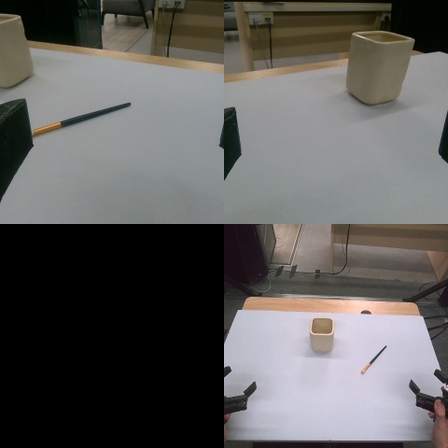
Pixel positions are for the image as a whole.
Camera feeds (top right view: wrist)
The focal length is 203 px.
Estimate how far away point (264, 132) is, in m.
0.281
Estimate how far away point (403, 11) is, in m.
1.432
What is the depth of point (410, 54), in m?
0.318
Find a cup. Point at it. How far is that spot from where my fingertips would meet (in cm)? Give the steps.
Where the fingertips would meet: at (336, 123), depth ~ 11.2 cm
Cup: at (378, 66), depth ~ 30.6 cm
Ahead = object depth - fingertip depth = 30.6 - 11.2 = 19.4 cm
Right of the fingertips ~ 8.2 cm
Down from the fingertips ~ -7.4 cm
Total distance = sqrt(ahead**2 + right**2 + down**2) = sqrt(19.4**2 + 8.2**2 + (-7.4)**2) = 22.3 cm
